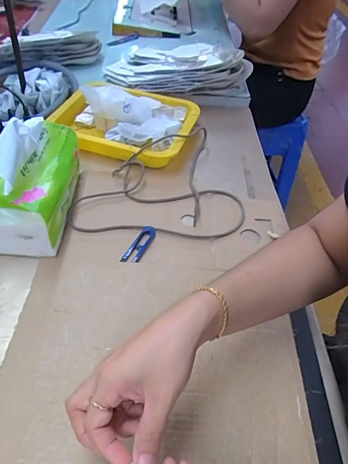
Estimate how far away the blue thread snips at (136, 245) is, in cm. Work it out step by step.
Edges: (150, 226), (124, 262)
True size ≈ 6.5 cm
Size in pixels = √((150 − 124)² + (262 − 226)²) = 44 px
Focal length ≈ 350 px
Distance = focal length × true size / size in pixels = 350 × 6.5 / 44 = 51.7 cm
